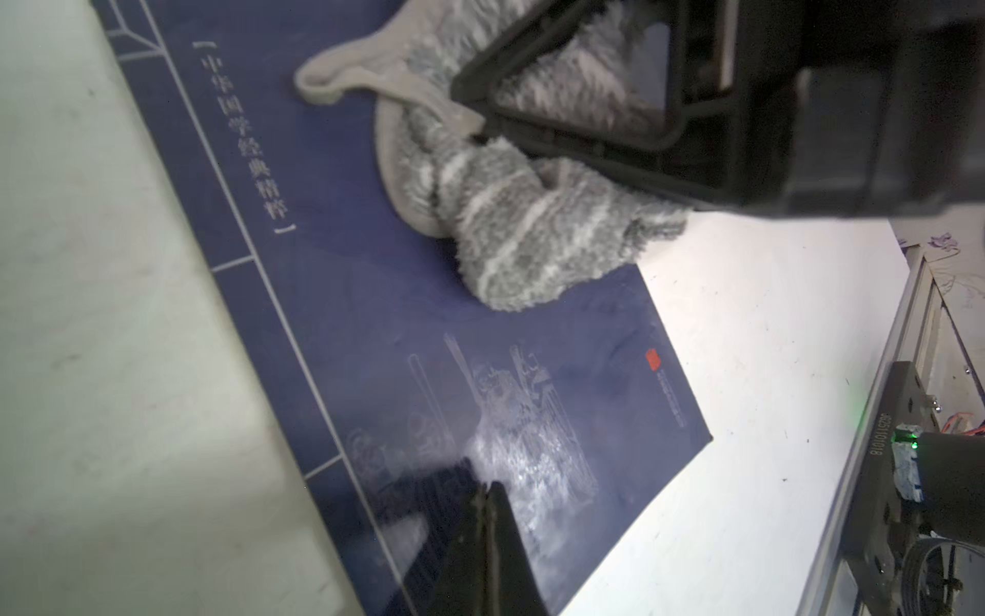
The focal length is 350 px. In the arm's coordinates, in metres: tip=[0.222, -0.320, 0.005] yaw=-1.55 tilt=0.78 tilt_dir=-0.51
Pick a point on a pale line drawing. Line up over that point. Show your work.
Pale line drawing: pixel (505, 419)
Going straight down, the gripper lands at: (472, 487)
Gap right in the picture: about 0.010 m
Gap up in the picture: about 0.019 m
Picture right, in the arm's axes = (cos(yaw), sin(yaw)) = (cos(-1.55), sin(-1.55)) = (0.021, -1.000)
Picture up, in the arm's axes = (-sin(yaw), cos(yaw)) = (1.000, 0.021)
Move = gap right * picture right + gap up * picture up = 0.010 * (0.021, -1.000) + 0.019 * (1.000, 0.021) = (0.019, -0.010) m
Goal = tip + move = (0.222, -0.320) + (0.019, -0.010) = (0.241, -0.330) m
Distance to move = sqrt(0.019^2 + (-0.010)^2) = 0.021 m
Lined up to begin with (within 0.02 m)? 0.021 >= 0.02, so no
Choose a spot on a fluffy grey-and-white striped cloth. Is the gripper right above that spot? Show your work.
Fluffy grey-and-white striped cloth: pixel (522, 229)
Going straight down, the gripper lands at: (472, 487)
Gap right in the picture: about 0.001 m
Gap up in the picture: about 0.068 m
Picture right, in the arm's axes = (cos(yaw), sin(yaw)) = (cos(-1.55), sin(-1.55)) = (0.021, -1.000)
Picture up, in the arm's axes = (-sin(yaw), cos(yaw)) = (1.000, 0.021)
Move = gap right * picture right + gap up * picture up = 0.001 * (0.021, -1.000) + 0.068 * (1.000, 0.021) = (0.068, 0.000) m
Goal = tip + move = (0.222, -0.320) + (0.068, 0.000) = (0.290, -0.320) m
Distance to move = sqrt(0.068^2 + 0.000^2) = 0.068 m
Lined up (within 0.02 m)? 0.068 >= 0.02, so no
